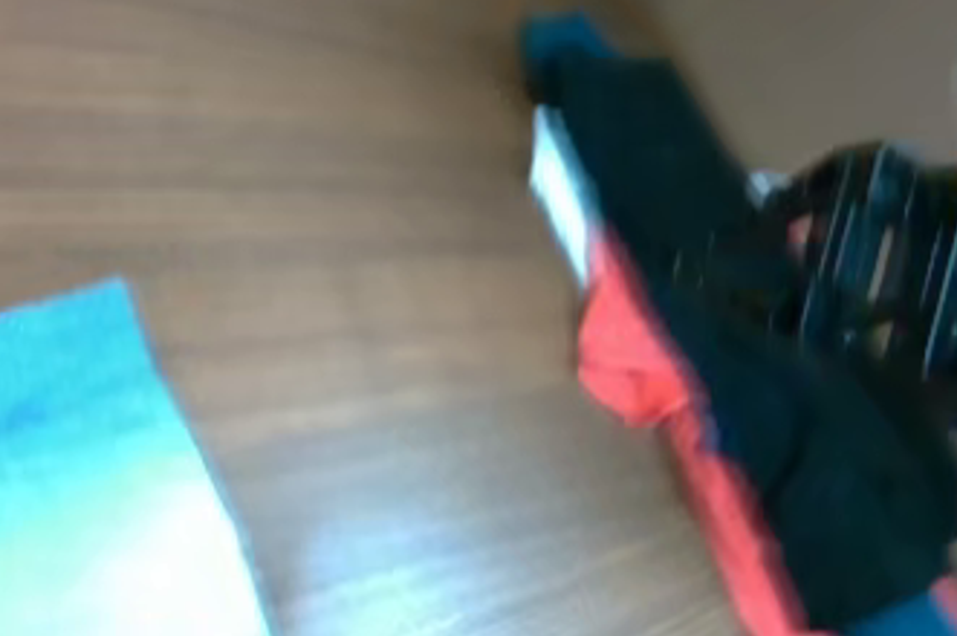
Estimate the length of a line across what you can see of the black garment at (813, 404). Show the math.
Physical size ≈ 47.2 cm
Opposite edges: (639, 62), (912, 597)
Size in the image = √((912 - 639)² + (597 - 62)²) = 601 px
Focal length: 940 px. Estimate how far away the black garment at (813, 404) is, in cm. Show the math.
Depth = focal length × physical size / size in the image = 940 × 47.2 / 601 = 73.8 cm
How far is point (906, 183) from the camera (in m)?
0.27
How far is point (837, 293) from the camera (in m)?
0.28
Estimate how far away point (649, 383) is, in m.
0.65
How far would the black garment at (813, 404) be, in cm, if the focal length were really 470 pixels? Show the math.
Depth = focal length × physical size / size in the image = 470 × 47.2 / 601 = 36.9 cm
